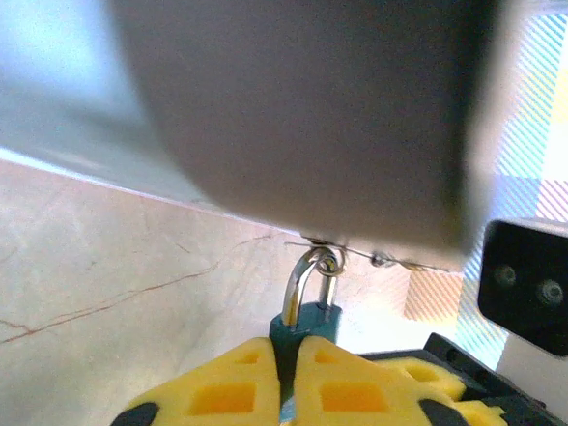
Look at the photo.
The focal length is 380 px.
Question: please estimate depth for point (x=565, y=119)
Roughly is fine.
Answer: 58 cm

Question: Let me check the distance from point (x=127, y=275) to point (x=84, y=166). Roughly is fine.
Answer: 3 cm

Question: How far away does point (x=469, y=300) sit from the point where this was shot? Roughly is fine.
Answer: 61 cm

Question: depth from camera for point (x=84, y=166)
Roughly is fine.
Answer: 8 cm

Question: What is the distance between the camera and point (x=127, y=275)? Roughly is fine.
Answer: 9 cm

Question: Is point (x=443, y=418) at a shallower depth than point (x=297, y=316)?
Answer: yes

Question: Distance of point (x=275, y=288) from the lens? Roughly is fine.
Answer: 17 cm

